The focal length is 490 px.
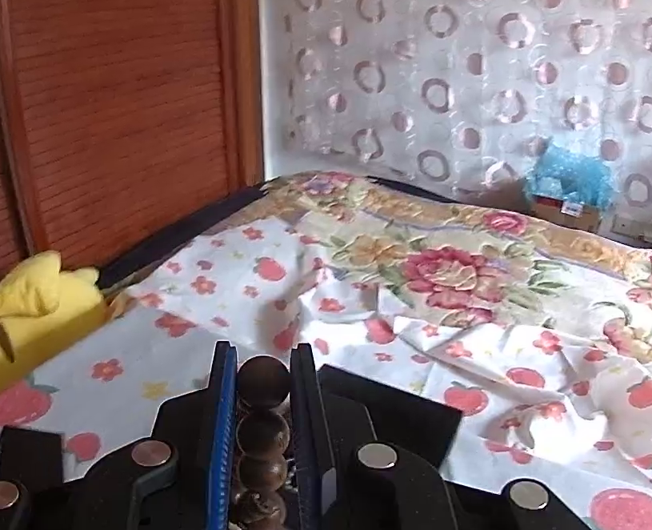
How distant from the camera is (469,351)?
0.911 metres

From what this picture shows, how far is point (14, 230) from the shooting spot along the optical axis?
88.8 centimetres

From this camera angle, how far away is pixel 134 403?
43.7cm

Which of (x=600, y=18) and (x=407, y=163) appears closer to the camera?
(x=600, y=18)

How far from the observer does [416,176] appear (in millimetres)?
2226

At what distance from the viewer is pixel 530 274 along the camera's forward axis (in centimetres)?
118.0

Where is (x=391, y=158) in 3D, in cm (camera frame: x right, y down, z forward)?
(31.1, -49.1, 224.8)

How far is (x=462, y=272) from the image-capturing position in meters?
1.197

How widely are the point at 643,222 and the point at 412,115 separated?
113.0 cm

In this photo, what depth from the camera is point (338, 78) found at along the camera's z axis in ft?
7.174

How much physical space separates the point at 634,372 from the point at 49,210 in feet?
3.945

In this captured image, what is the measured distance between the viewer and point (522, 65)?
179.0cm

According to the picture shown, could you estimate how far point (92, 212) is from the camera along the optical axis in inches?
40.79

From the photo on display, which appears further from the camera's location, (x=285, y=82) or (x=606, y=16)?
(x=285, y=82)

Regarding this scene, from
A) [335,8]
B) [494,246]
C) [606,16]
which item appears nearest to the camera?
[494,246]

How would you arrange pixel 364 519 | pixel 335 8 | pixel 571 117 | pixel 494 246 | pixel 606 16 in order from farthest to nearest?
pixel 335 8 > pixel 571 117 > pixel 606 16 > pixel 494 246 > pixel 364 519

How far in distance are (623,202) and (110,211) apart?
1912 mm

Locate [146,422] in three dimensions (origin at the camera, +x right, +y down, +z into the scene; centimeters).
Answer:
(-16.1, 14.7, 41.7)

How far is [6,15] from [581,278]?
4.674 ft

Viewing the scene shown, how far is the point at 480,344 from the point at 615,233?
1306 millimetres

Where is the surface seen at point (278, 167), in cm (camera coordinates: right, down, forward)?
(-24.9, -51.0, 255.4)

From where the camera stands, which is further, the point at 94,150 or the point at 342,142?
the point at 342,142

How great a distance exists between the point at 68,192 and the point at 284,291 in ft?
1.728
